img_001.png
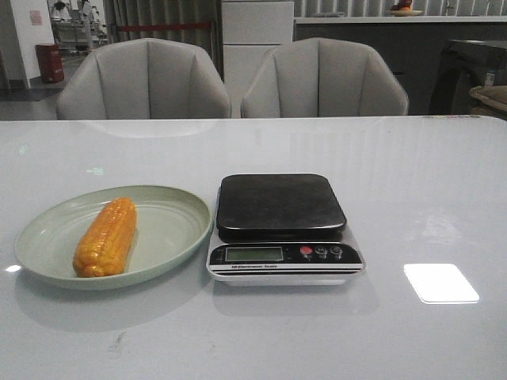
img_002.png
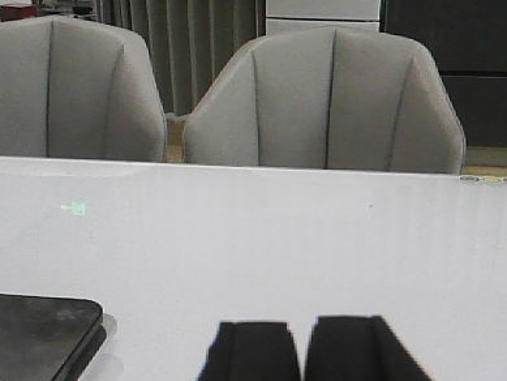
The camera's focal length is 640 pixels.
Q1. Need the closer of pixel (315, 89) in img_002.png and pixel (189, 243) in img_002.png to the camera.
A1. Pixel (189, 243) in img_002.png

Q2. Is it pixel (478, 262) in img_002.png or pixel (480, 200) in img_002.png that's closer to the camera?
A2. Pixel (478, 262) in img_002.png

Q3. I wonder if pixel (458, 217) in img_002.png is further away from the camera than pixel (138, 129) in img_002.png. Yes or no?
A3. No

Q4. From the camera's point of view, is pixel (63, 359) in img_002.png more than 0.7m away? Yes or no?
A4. No

